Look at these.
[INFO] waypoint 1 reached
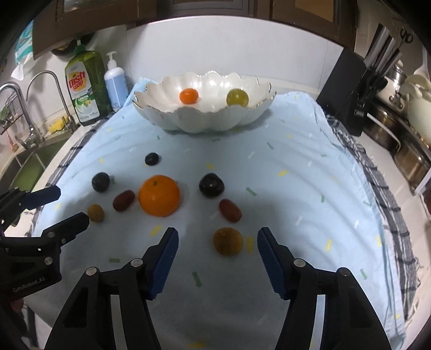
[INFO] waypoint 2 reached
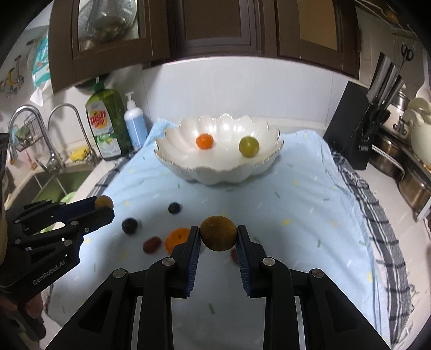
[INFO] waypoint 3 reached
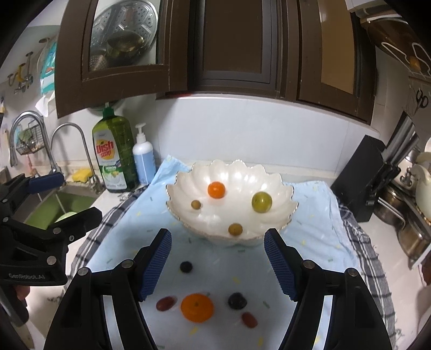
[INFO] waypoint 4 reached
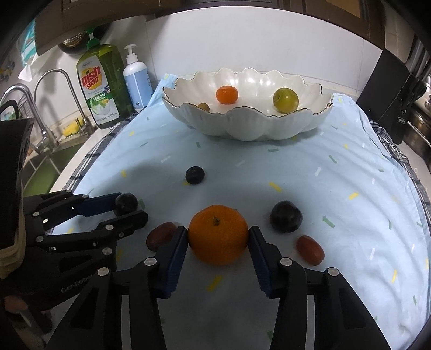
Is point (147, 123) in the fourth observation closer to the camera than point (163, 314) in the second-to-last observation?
no

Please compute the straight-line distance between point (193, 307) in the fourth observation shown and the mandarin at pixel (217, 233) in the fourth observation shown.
about 6.2 cm

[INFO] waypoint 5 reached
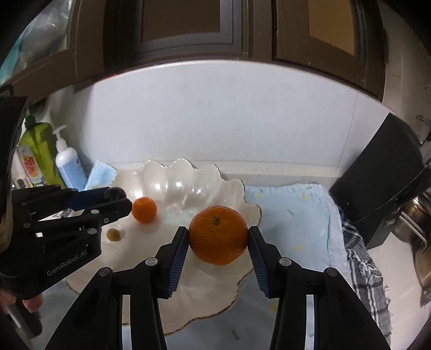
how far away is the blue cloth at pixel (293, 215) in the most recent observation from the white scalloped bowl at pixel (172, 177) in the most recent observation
about 23.2 cm

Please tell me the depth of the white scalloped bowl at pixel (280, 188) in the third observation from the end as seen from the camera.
about 38.5 cm

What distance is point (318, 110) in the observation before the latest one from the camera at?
about 20.5 cm

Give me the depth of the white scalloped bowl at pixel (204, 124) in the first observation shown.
about 23.0 cm

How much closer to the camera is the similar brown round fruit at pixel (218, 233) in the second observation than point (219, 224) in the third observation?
23.8 cm

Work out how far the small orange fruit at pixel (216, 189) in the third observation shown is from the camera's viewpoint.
about 41.0 cm

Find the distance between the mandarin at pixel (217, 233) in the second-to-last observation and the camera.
about 10.5 cm

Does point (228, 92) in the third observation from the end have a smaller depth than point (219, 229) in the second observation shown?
no

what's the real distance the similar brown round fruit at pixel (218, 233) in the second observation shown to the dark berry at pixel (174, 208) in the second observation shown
about 18.2 cm

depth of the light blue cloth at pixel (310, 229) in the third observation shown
about 33.5 cm

